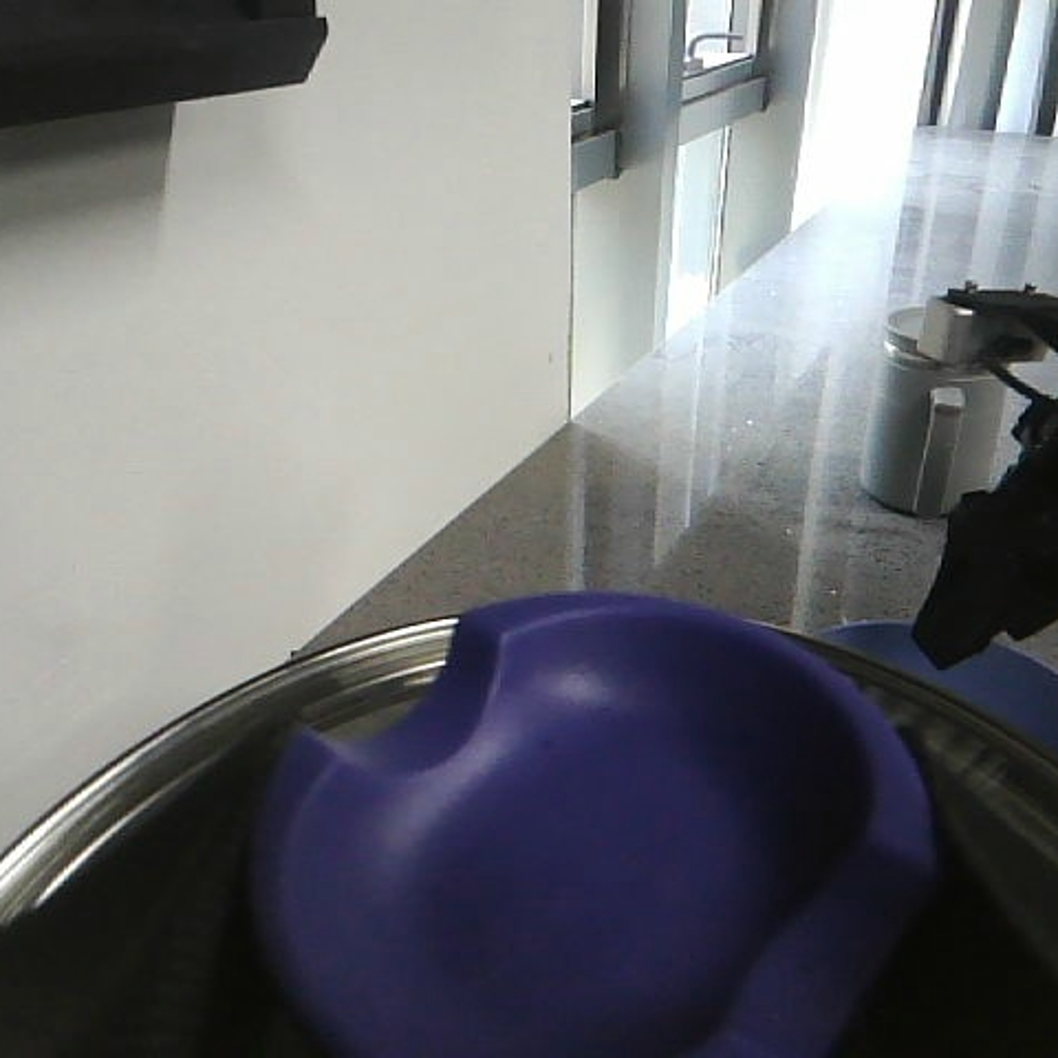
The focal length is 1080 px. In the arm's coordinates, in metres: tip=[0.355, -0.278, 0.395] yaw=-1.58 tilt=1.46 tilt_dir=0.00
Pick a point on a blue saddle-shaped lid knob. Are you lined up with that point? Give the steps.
Blue saddle-shaped lid knob: at (640, 836)
Where the gripper would land if it went straight down: (581, 793)
Gap right in the picture ≈ 0.005 m
Gap up in the picture ≈ -0.017 m
Picture right, in the arm's axes = (cos(yaw), sin(yaw)) = (cos(-1.58), sin(-1.58)) = (-0.009, -1.000)
Picture up, in the arm's axes = (-sin(yaw), cos(yaw)) = (1.000, -0.009)
Move = gap right * picture right + gap up * picture up = 0.005 * (-0.009, -1.000) + (-0.017) * (1.000, -0.009) = (-0.017, -0.005) m
Goal = tip + move = (0.355, -0.278) + (-0.017, -0.005) = (0.338, -0.283) m
Length of the move = sqrt((-0.017)^2 + (-0.005)^2) = 0.018 m
Lined up (within 0.02 m)? 0.018 < 0.02, so yes
